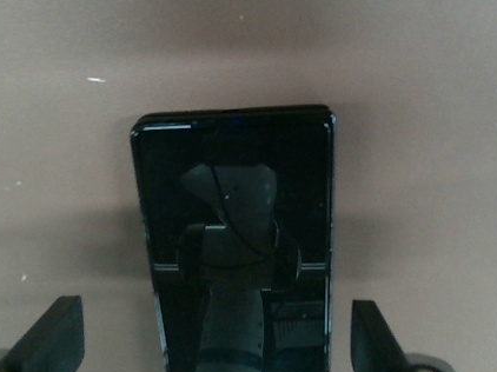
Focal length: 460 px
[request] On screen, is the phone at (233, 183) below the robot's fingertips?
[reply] no
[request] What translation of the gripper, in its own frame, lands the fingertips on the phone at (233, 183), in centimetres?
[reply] right: 0.5 cm, then up: 4.6 cm, then forward: 0.1 cm
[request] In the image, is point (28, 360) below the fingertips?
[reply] yes
